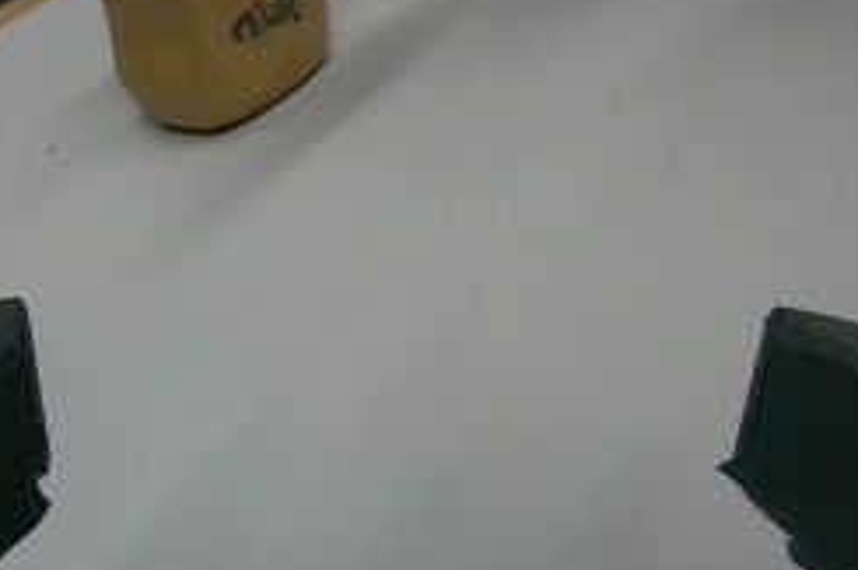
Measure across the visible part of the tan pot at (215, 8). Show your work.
Physical size ≈ 7.8 cm
Opposite edges: (113, 38), (327, 38)
Size in pixels = 327 − 113 = 214 px
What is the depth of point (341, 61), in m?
0.30
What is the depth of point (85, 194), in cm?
27.1
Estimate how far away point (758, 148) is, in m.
0.21
